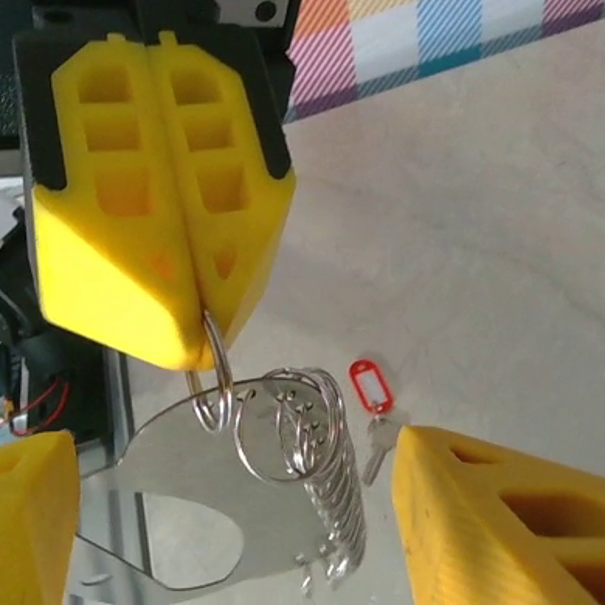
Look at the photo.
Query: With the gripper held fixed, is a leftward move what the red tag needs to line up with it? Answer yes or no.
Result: yes
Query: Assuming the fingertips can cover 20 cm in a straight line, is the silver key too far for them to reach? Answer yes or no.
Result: yes
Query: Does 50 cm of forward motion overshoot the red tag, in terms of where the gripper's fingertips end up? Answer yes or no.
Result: yes
